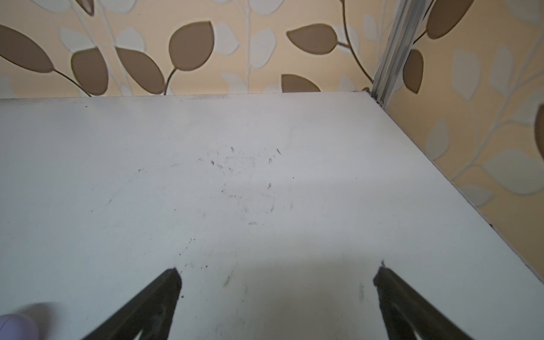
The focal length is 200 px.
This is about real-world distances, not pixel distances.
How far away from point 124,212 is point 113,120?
0.223 m

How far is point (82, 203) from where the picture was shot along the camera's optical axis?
0.791ft

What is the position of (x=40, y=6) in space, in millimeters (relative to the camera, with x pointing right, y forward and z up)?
(-406, 358, 269)

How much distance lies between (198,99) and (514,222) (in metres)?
0.542

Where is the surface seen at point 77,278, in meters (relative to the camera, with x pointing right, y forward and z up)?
(-0.173, 0.184, -0.090)

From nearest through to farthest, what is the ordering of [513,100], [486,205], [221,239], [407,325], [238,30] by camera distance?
1. [407,325]
2. [221,239]
3. [513,100]
4. [486,205]
5. [238,30]

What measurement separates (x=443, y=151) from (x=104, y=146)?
56.6 cm

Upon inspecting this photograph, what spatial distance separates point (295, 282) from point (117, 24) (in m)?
0.511

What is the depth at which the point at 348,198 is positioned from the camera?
0.244 metres

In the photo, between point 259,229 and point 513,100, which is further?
point 513,100

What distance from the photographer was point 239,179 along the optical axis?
10.49 inches

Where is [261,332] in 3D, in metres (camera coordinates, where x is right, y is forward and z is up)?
(-0.008, 0.156, -0.117)

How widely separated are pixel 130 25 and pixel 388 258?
1.788ft

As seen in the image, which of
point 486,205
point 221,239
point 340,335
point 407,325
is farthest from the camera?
point 486,205

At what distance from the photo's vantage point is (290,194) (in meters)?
0.249

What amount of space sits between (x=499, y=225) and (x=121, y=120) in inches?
24.18

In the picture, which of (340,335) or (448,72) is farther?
(448,72)

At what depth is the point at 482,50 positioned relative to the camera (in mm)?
277

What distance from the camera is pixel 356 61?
0.447 m

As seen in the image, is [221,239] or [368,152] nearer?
[221,239]

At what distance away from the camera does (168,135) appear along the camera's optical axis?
0.337 metres

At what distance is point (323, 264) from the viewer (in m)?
0.190

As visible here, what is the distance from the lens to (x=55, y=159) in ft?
0.970
